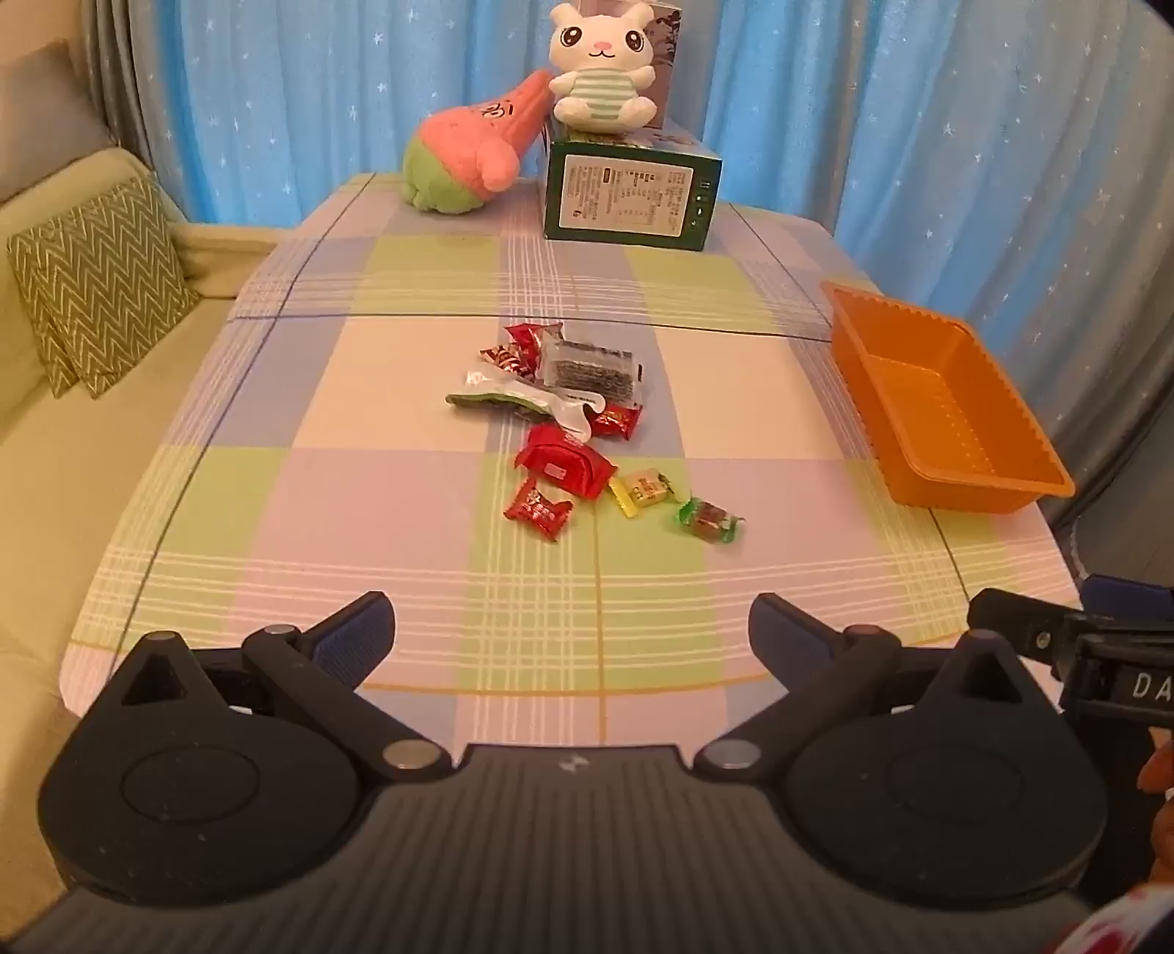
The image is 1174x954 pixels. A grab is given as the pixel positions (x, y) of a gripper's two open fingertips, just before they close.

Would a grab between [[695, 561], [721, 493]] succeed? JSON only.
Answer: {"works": true}

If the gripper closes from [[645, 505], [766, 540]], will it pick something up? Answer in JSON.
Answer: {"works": false, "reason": "blocked"}

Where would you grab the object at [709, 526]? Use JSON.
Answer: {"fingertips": [[694, 555], [716, 497]]}

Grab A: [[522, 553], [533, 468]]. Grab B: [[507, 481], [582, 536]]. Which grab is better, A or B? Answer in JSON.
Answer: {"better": "B", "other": "blocked"}

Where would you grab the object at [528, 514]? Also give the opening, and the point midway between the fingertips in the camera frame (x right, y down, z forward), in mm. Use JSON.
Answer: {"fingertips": [[495, 477], [588, 548]], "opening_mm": 82, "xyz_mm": [-21, 31, 356]}

